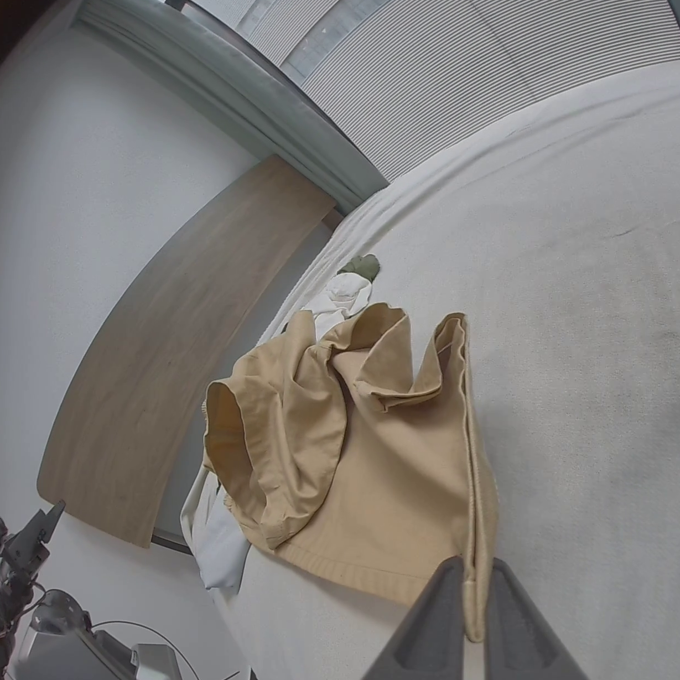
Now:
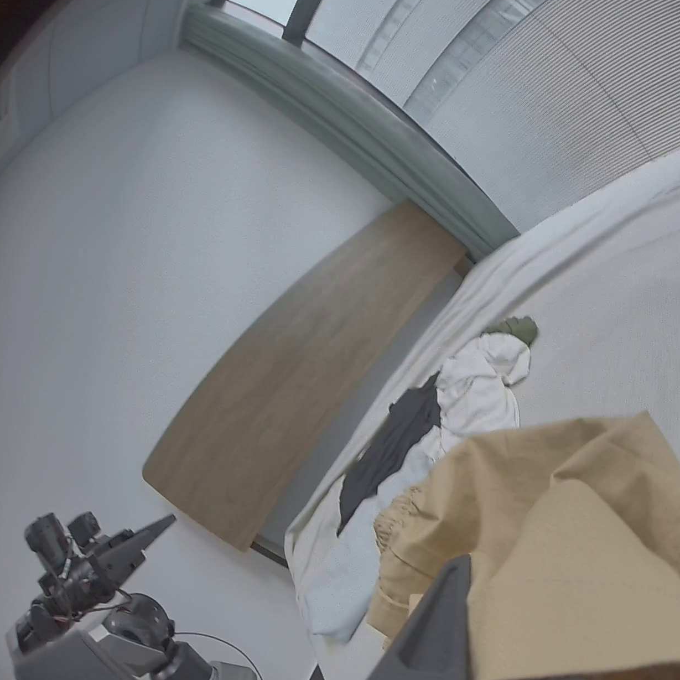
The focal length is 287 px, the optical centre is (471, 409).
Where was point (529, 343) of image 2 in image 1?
[372, 278]
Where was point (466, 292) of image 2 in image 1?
[332, 245]
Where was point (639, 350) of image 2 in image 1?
[451, 264]
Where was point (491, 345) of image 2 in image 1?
[335, 284]
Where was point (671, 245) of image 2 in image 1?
[501, 176]
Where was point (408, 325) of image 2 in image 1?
[276, 285]
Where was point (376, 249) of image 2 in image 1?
[239, 209]
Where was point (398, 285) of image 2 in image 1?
[263, 244]
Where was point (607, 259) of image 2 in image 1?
[447, 195]
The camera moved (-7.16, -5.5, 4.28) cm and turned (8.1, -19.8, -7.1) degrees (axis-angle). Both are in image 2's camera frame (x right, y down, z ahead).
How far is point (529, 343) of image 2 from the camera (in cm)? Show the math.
Same point in image 1: (372, 278)
Lens distortion: too large to triangulate
Estimated depth ≈ 44.5 cm
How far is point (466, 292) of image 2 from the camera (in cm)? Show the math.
Same point in image 1: (332, 245)
Lens distortion: too large to triangulate
Estimated depth ≈ 104.8 cm
